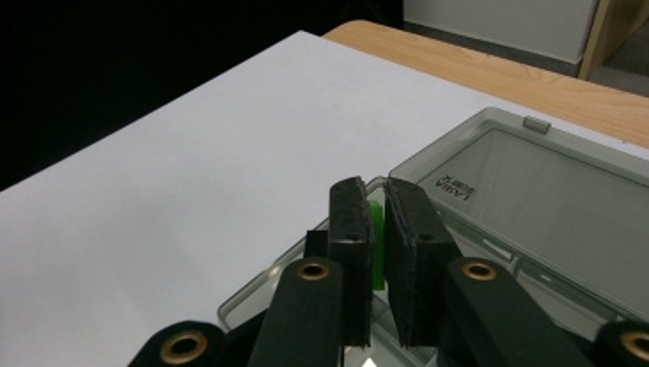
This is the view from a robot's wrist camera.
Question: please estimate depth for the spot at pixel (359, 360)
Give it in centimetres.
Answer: 20.9 cm

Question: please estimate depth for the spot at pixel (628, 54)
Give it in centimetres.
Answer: 128.2 cm

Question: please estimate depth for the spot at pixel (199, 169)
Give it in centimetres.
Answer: 36.0 cm

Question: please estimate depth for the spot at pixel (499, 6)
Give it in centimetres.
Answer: 128.0 cm

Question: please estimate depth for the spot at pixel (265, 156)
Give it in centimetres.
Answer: 35.3 cm

